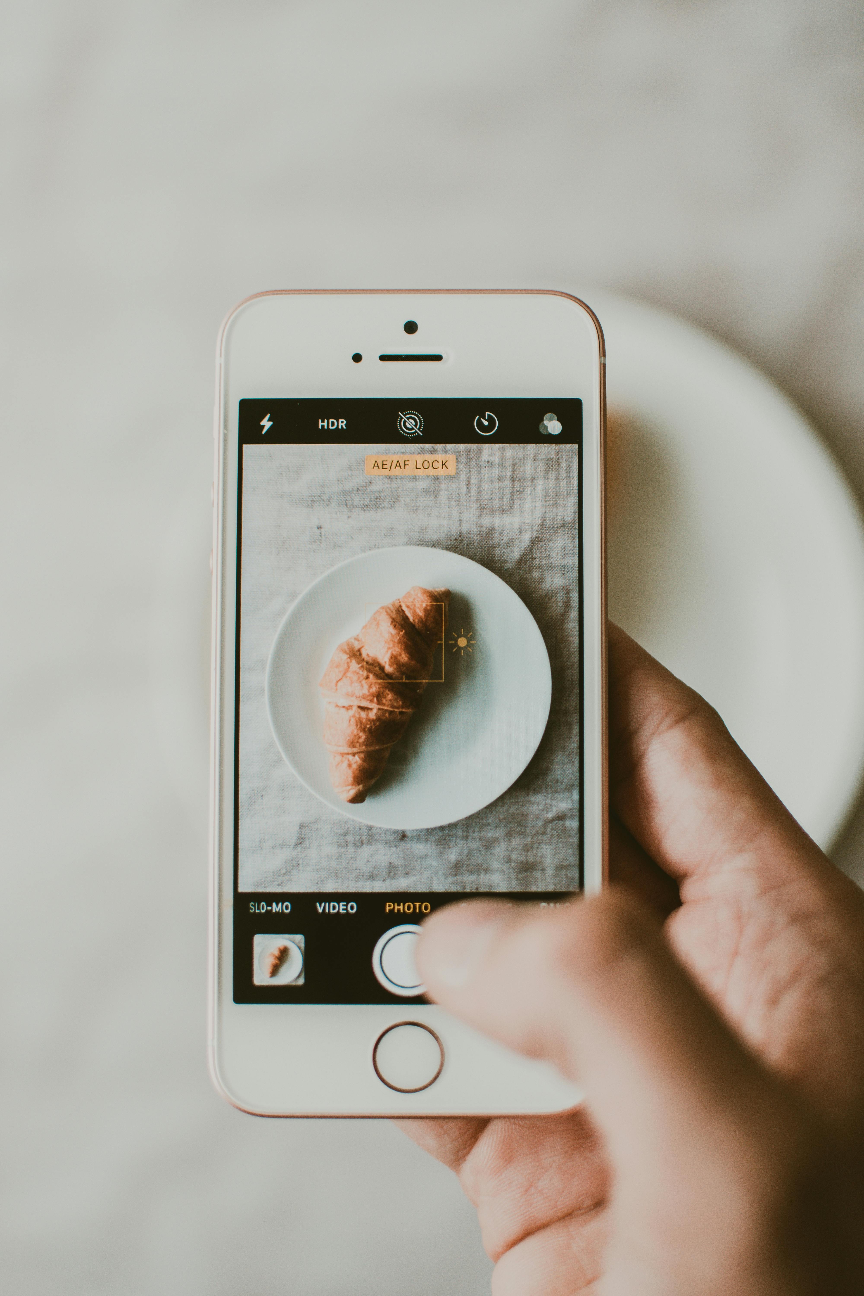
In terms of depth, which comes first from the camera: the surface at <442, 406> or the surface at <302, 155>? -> The surface at <442, 406>.
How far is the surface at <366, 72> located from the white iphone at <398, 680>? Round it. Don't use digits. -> Fourteen centimetres.
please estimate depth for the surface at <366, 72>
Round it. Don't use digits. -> Nineteen centimetres.
